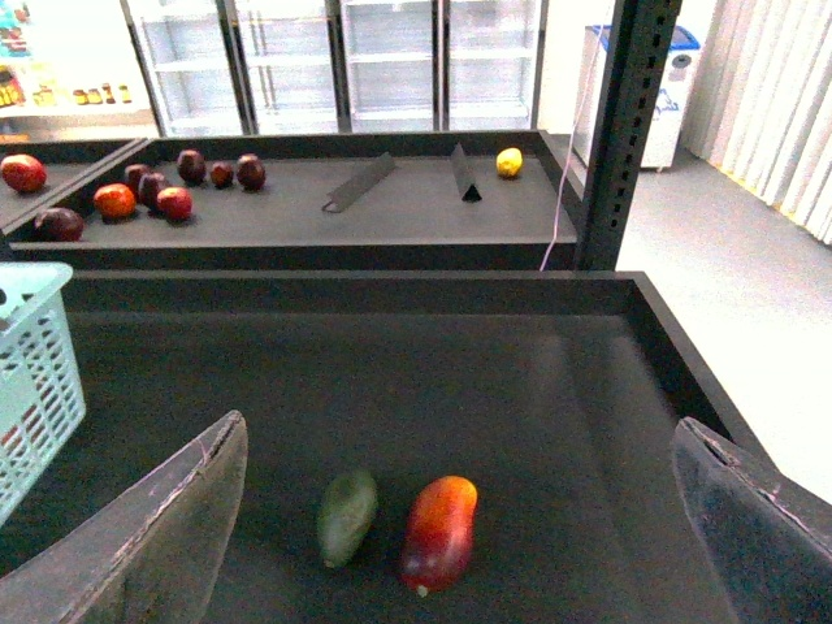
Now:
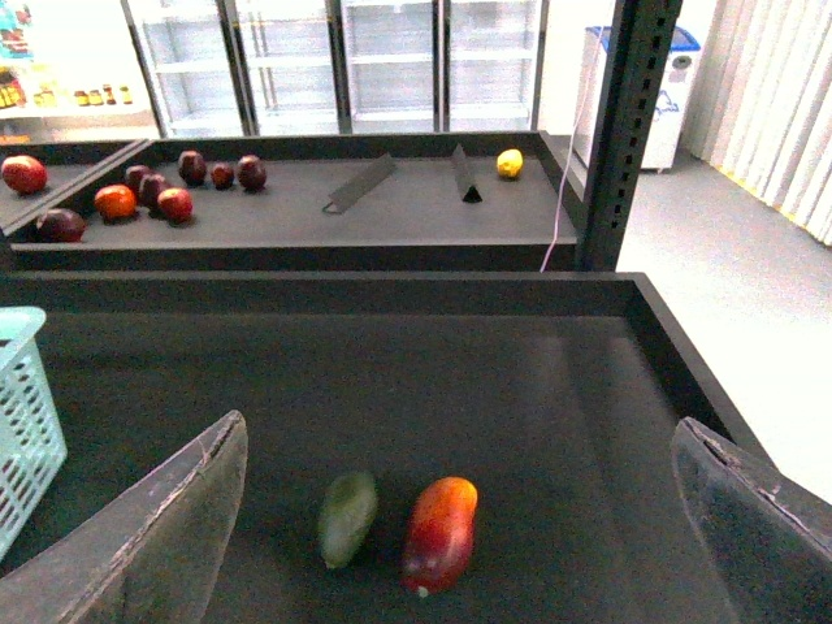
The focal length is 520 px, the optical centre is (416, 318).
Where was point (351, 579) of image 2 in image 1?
[350, 578]
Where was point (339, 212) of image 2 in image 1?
[339, 211]
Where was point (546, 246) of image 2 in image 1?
[546, 245]
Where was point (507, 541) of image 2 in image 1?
[507, 540]
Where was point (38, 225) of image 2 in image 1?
[37, 224]
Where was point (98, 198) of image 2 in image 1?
[97, 197]
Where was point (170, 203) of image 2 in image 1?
[170, 202]
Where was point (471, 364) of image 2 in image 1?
[470, 363]
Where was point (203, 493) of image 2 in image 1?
on the gripper
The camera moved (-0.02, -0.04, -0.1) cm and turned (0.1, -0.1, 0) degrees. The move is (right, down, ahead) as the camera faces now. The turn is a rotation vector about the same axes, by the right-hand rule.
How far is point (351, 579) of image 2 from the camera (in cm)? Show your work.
In image 1: (350, 578)
Lens distortion: small
With the camera's turn undone = (350, 578) rotated by (-0.1, 0.1, 0) degrees = (351, 579)
Disparity in x = 351 − 351 = 0 px, too small to triangulate
Depth by eye ≈ 47.6 cm
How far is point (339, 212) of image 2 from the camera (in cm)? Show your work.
In image 1: (339, 211)
Lens distortion: small
With the camera's turn undone = (339, 211) rotated by (-0.1, 0.1, 0) degrees = (340, 212)
Disparity in x = 340 − 339 = 1 px, too small to triangulate
Depth by eye ≈ 121.2 cm
